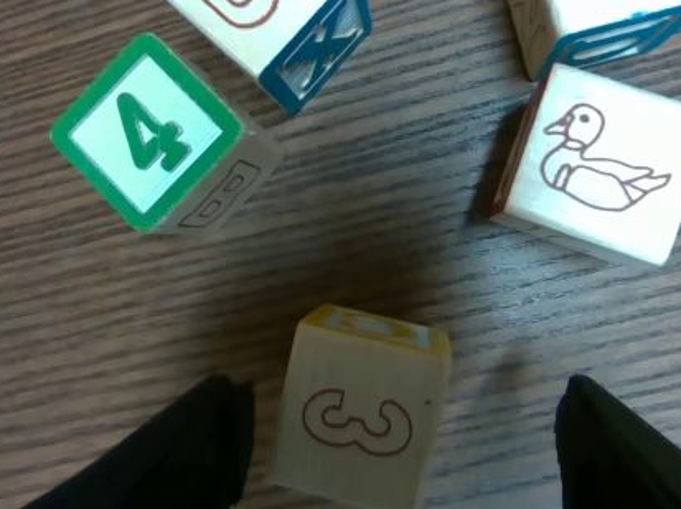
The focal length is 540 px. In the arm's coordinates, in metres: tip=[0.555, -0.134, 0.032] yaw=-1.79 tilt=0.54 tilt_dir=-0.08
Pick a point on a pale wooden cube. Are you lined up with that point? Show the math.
Pale wooden cube: at (368, 378)
Where the gripper would land: (380, 405)
Error right in the image ≈ -0.002 m
Error up in the image ≈ 0.005 m
Image right, in the arm's axes = (cos(yaw), sin(yaw)) = (cos(-1.79), sin(-1.79)) = (-0.217, -0.976)
Image up, in the arm's axes = (-sin(yaw), cos(yaw)) = (0.976, -0.217)
Move = error right * image right + error up * image up = -0.002 * (-0.217, -0.976) + 0.005 * (0.976, -0.217) = (0.005, 0.001) m
New position = tip + move = (0.555, -0.134) + (0.005, 0.001) = (0.560, -0.133) m
Distance to move = sqrt(0.005^2 + 0.001^2) = 0.005 m
Lined up (within 0.02 m)? 0.005 < 0.02, so yes
